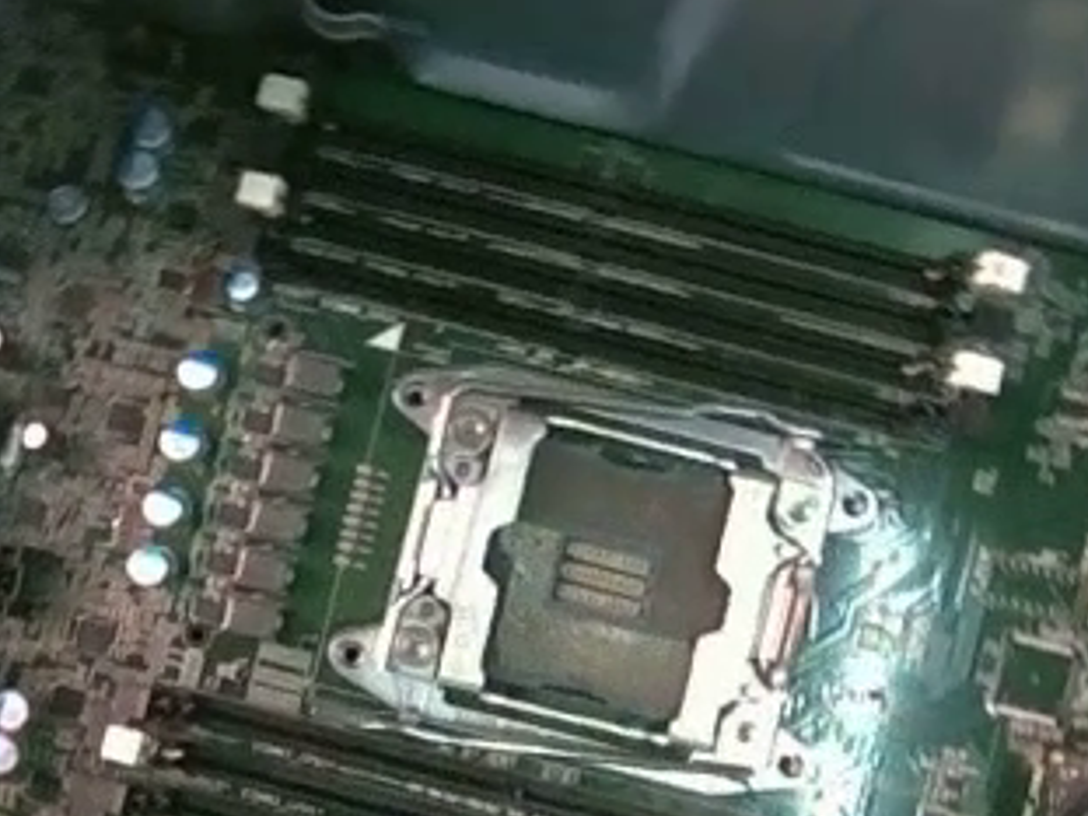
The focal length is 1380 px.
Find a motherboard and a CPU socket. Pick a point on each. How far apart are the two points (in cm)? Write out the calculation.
Motherboard: at (533, 590), depth ~ 28.7 cm
CPU socket: at (610, 555), depth ~ 28.7 cm
Difference across the image ~ 1.8 cm
Depth difference = 28.7 - 28.7 = 0.0 cm
Distance = sqrt(difference across the image**2 + depth difference**2) = sqrt(1.8**2 + 0.0**2) = 1.8 cm
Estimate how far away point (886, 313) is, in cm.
28.4
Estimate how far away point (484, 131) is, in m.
0.29
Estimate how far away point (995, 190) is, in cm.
27.2
